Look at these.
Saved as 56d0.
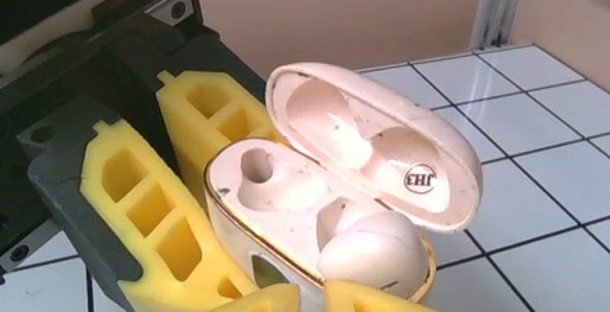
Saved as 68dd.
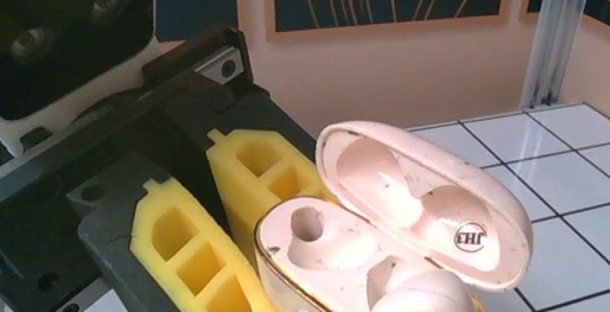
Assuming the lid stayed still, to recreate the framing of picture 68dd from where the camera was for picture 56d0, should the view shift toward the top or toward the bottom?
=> toward the top
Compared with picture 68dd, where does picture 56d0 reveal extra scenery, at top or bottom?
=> bottom
